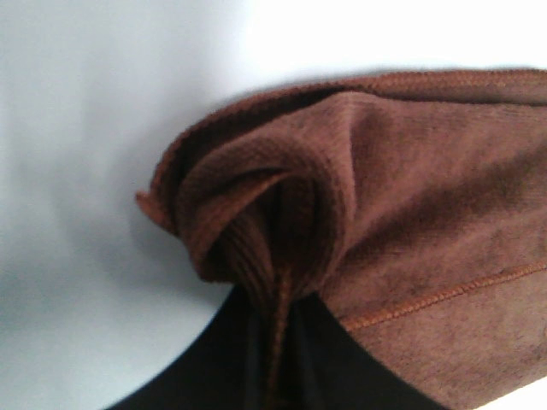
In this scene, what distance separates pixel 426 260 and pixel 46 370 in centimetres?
12.2

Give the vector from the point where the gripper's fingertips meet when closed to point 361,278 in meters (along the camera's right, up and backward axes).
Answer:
(0.030, 0.000, -0.022)

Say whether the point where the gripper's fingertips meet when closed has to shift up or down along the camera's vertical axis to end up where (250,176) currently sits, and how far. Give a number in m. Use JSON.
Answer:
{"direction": "up", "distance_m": 0.034}

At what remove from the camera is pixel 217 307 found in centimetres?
12.6

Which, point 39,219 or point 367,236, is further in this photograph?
point 367,236

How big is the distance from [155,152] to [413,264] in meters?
0.097

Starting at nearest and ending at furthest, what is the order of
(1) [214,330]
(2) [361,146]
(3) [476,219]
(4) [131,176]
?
(1) [214,330]
(4) [131,176]
(2) [361,146]
(3) [476,219]

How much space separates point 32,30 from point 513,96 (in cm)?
14.9

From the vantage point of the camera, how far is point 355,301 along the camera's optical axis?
145 mm

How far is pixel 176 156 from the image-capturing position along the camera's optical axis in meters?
0.106

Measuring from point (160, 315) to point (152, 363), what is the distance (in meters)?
0.015

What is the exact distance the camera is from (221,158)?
0.101 m

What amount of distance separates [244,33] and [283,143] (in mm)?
32

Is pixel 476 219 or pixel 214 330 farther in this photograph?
pixel 476 219

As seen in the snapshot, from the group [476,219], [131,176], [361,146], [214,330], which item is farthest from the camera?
[476,219]

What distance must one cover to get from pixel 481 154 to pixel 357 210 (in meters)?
0.052

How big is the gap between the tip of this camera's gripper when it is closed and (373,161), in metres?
0.051

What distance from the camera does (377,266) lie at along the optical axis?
143 millimetres

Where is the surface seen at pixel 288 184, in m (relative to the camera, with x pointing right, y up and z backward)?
(0.004, 0.001, -0.109)

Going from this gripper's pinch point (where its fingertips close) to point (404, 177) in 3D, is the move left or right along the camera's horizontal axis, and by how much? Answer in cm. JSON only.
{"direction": "right", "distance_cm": 4.3}

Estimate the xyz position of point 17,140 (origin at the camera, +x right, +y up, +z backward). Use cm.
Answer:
(-5.6, 1.0, -9.3)

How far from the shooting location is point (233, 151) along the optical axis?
0.331ft

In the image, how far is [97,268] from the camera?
0.107 m

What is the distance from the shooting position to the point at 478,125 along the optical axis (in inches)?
5.60

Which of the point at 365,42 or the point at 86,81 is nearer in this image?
the point at 86,81

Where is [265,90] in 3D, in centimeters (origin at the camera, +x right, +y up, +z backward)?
(-0.2, 2.6, -11.6)

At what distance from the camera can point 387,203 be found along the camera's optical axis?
137 mm
